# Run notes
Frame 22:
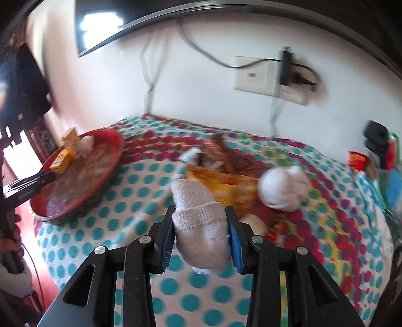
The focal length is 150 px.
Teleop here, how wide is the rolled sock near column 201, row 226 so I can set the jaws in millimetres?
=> It measures about 35 millimetres.
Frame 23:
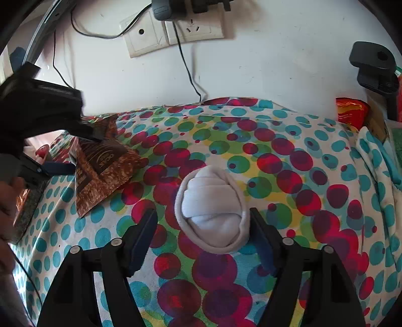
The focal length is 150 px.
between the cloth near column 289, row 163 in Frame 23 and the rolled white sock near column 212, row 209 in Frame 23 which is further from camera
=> Farther: the cloth
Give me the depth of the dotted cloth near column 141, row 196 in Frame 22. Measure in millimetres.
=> I'd estimate 263 millimetres.
